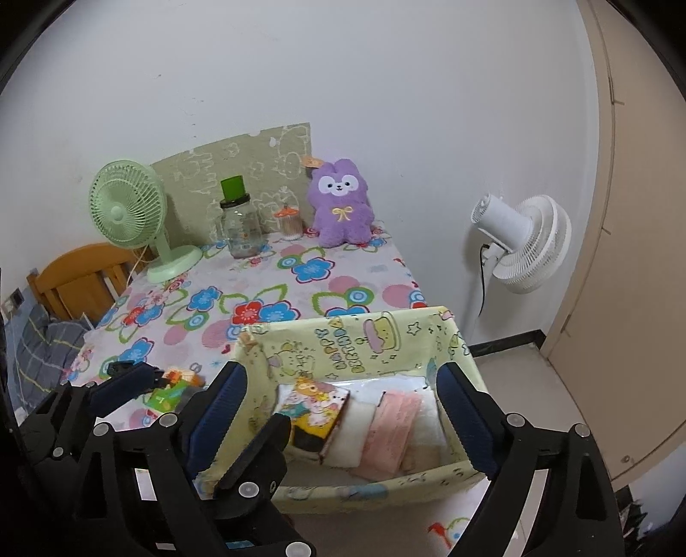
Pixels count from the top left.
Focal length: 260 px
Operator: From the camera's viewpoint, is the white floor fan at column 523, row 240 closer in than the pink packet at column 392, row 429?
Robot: no
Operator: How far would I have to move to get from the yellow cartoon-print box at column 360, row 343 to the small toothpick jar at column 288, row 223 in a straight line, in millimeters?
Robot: Estimated: 445 mm.
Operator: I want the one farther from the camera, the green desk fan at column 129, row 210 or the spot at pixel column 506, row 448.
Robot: Probably the green desk fan at column 129, row 210.
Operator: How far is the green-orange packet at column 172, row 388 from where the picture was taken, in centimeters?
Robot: It's 26.0 cm away.
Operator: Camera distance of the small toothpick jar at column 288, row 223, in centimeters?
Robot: Depth: 60.7 cm.
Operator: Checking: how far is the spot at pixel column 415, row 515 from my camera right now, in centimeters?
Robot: I'd estimate 16.0 cm.
